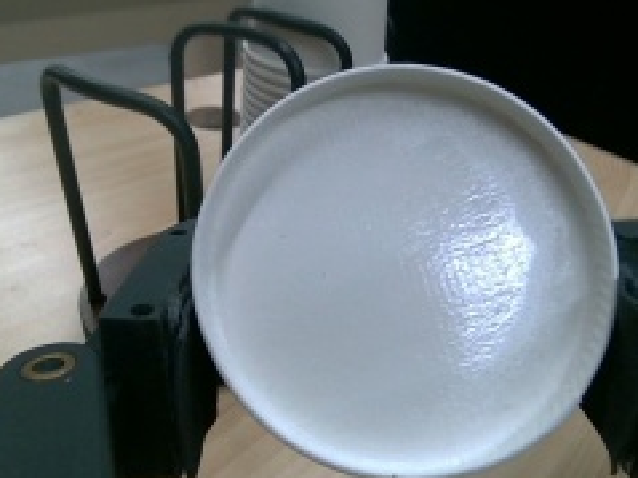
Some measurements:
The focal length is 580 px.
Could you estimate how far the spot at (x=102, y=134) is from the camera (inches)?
17.4 inches
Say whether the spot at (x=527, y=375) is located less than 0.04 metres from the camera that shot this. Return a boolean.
false
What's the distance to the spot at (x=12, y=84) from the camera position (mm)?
1874 millimetres
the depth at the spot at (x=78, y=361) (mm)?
70 millimetres
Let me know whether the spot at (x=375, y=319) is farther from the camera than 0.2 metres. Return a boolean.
false
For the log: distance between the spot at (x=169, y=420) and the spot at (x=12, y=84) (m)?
2.110 metres
